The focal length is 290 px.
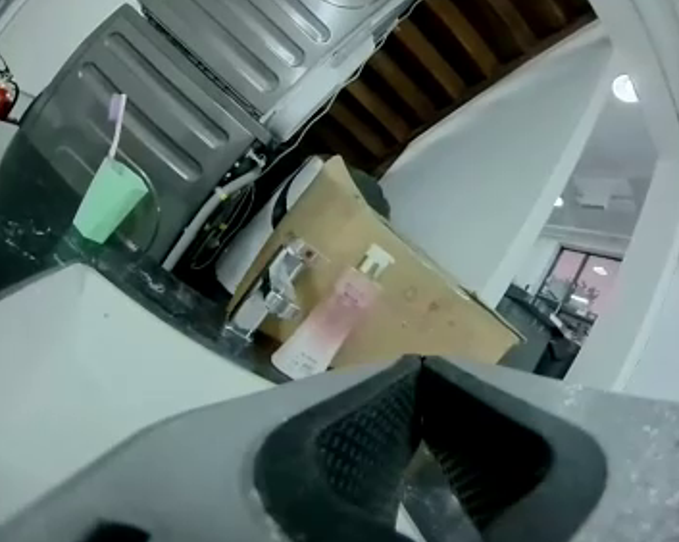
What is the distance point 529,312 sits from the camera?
1098 millimetres

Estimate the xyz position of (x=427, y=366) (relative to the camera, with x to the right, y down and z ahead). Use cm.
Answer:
(3.0, 3.5, 10.2)

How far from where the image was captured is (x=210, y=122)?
625 mm

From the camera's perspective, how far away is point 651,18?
0.513 metres

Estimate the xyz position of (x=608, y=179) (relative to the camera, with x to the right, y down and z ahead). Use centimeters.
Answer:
(326.0, -102.0, 245.4)

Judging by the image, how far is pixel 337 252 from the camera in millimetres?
494

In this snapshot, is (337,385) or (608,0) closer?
(337,385)

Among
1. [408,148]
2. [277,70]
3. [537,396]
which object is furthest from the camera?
[408,148]

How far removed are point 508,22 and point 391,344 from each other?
5.875 ft

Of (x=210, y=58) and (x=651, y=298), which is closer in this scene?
(x=210, y=58)

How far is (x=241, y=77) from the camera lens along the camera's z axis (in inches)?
23.90

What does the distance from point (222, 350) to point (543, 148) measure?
1.289m

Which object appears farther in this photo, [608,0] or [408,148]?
[408,148]

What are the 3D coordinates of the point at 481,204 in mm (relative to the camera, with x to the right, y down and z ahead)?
(605, -277, 1121)

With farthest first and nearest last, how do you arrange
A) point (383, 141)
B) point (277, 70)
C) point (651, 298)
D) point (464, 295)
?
point (383, 141) > point (651, 298) > point (277, 70) > point (464, 295)

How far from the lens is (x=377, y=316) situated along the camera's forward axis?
544 mm

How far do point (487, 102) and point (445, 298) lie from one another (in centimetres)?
187.8

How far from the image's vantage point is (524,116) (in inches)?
46.52

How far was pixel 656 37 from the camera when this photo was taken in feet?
1.825

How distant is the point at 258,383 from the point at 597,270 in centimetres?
507.1

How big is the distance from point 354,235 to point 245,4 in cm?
64.2

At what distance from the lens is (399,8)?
2.321 feet

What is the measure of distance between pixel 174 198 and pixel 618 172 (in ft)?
13.182
